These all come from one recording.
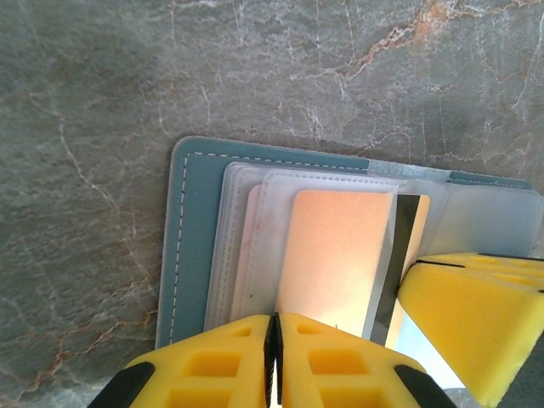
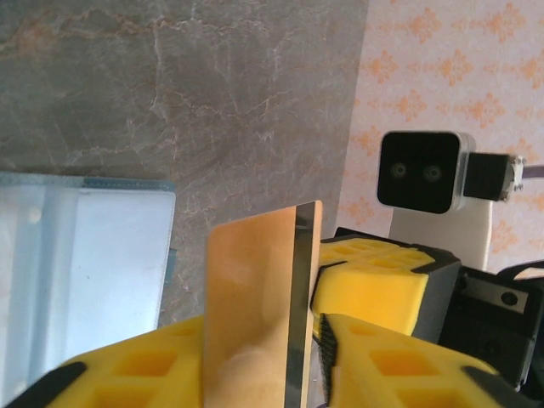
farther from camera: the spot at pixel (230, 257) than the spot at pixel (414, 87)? no
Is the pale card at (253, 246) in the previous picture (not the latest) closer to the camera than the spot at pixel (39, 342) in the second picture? yes
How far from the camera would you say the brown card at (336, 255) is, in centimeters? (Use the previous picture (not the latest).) 9.7 centimeters
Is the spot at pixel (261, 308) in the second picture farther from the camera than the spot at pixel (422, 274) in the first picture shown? no
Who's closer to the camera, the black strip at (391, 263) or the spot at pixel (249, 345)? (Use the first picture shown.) the spot at pixel (249, 345)
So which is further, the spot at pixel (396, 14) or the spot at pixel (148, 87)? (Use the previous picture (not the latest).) the spot at pixel (396, 14)
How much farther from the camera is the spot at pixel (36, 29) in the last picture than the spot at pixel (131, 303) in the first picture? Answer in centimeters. 3.8 centimeters
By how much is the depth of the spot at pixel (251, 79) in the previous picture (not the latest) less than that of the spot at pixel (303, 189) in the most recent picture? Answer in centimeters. 35.4 centimeters
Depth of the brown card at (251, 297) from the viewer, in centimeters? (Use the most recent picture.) 7.8 centimeters
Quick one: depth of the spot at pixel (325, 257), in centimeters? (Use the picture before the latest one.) 9.5 centimeters
